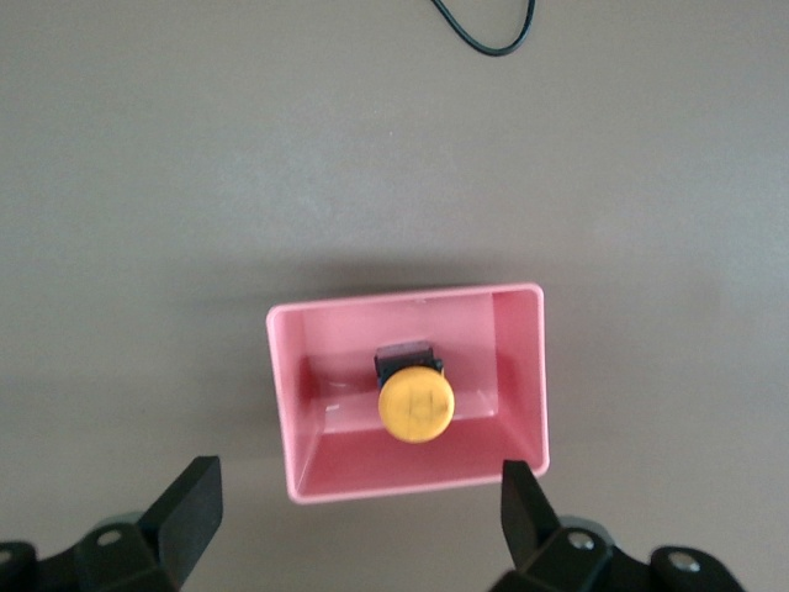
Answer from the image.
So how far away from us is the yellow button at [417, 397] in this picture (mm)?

I'd estimate 240mm.

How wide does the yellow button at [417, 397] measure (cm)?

4cm

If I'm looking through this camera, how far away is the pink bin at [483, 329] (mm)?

321mm.

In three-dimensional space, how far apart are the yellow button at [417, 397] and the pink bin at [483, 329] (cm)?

~10cm

